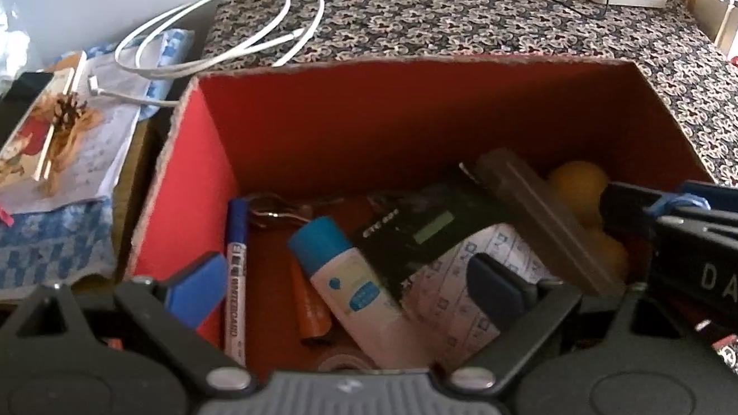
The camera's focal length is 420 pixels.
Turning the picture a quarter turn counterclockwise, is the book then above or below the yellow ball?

below

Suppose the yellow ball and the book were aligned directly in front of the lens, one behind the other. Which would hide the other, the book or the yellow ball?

the yellow ball

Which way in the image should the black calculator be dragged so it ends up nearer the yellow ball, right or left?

right

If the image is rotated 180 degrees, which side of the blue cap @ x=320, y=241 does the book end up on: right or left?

right

